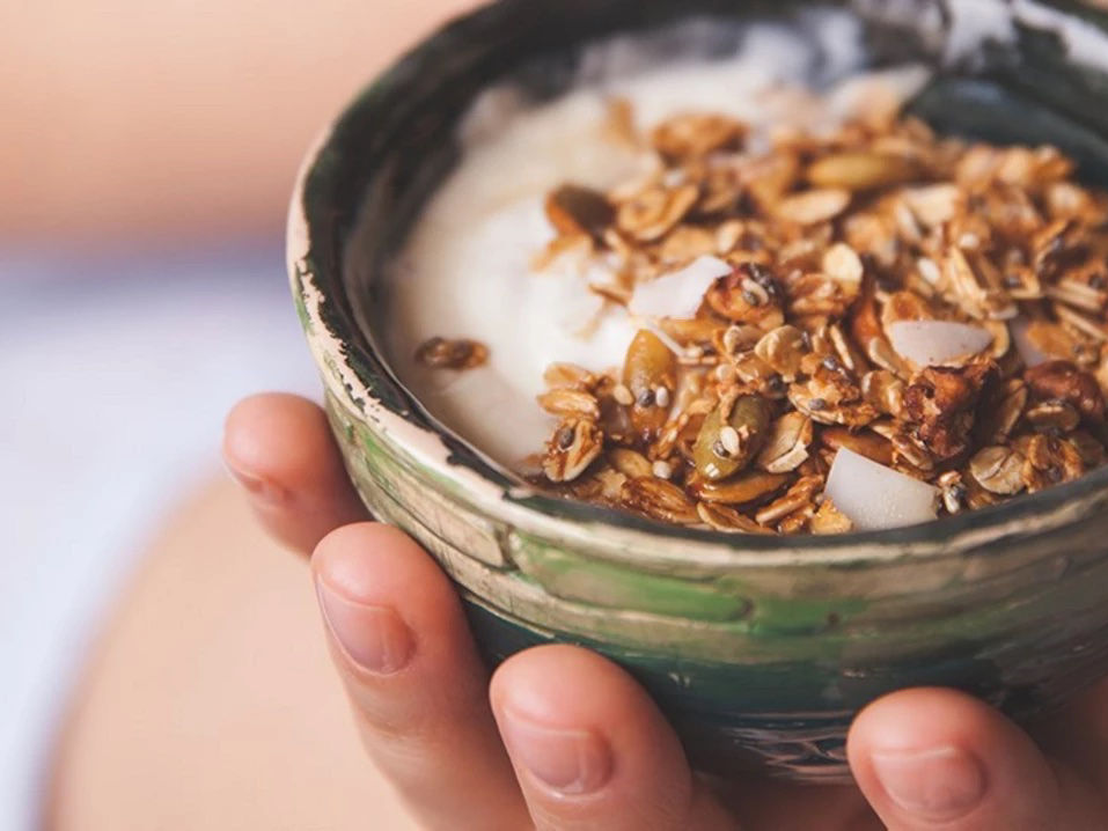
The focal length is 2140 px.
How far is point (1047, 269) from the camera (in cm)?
27.5
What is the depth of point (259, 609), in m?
0.36
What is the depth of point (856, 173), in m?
0.29
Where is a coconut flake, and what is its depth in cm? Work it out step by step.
Location: (878, 493)
Edges: (826, 476), (936, 514)
Apparent size = √((936 - 826)² + (514 - 476)²) = 116 px
Actual size ≈ 1.3 cm
Depth = focal length · actual size / apparent size = 2140 · 1.3 / 116 = 24.0 cm
